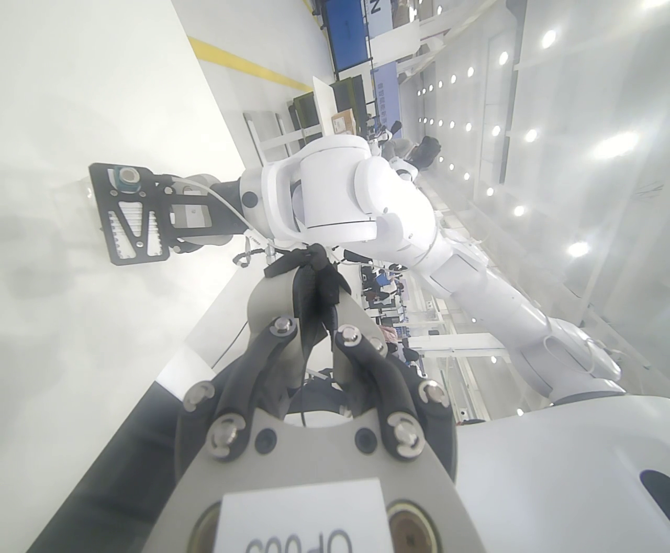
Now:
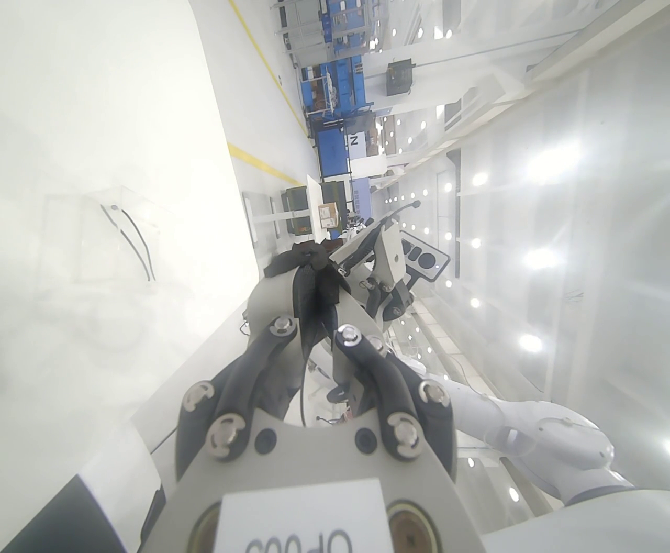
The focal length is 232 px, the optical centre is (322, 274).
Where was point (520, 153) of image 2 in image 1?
out of view
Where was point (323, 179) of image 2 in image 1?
[338, 75]
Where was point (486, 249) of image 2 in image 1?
[543, 142]
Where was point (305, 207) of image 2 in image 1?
[316, 122]
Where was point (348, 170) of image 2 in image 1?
[369, 56]
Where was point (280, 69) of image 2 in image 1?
out of view
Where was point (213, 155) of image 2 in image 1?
[186, 87]
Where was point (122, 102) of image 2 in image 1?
[60, 48]
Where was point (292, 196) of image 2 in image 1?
[301, 108]
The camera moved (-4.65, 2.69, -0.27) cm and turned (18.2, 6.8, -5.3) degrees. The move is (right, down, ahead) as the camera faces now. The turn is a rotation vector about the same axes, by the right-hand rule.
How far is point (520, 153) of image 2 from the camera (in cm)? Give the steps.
Same point in image 1: out of view, so can't triangulate
Estimated depth ≈ 414.4 cm
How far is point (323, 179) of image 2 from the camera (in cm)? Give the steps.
Same point in image 1: (338, 75)
Lens distortion: small
Corrected for the turn = (338, 75) rotated by (-18.2, -6.8, 5.3) degrees = (322, 179)
Shift in x = 322 - 323 = -1 px, too small to triangulate
Estimated depth ≈ 581.9 cm
